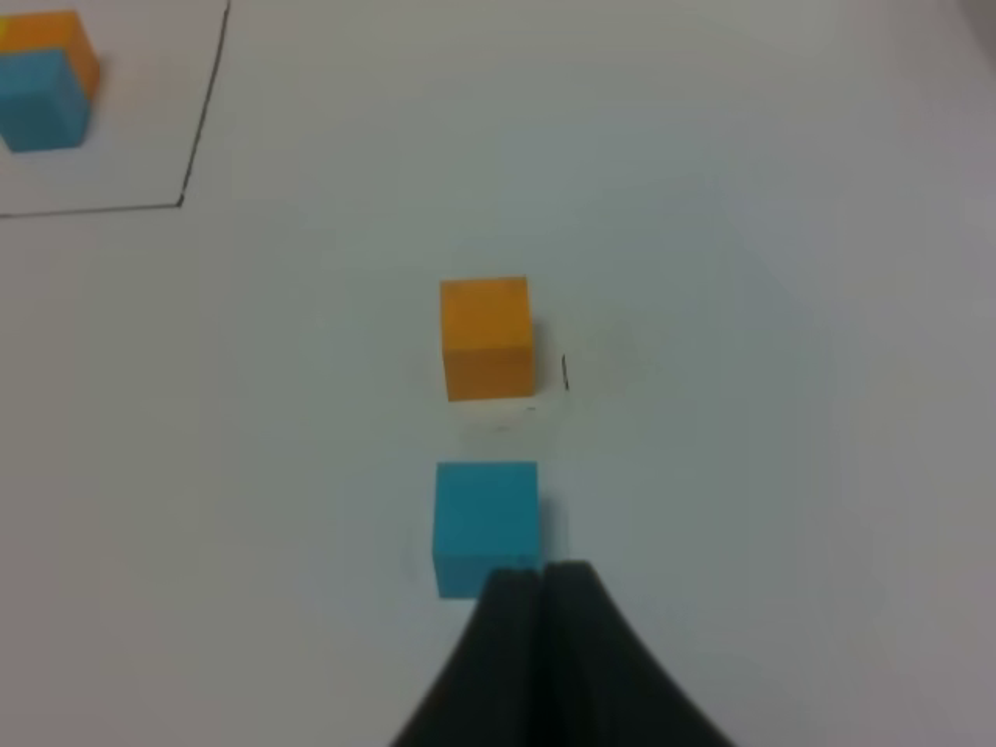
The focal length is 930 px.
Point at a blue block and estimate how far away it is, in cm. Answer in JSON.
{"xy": [486, 529], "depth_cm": 35.6}
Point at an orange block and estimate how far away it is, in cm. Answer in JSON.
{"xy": [489, 364], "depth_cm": 41.2}
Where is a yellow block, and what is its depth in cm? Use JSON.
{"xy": [33, 31], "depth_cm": 52.4}
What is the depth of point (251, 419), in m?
0.428
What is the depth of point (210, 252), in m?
0.491
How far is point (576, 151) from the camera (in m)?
0.532
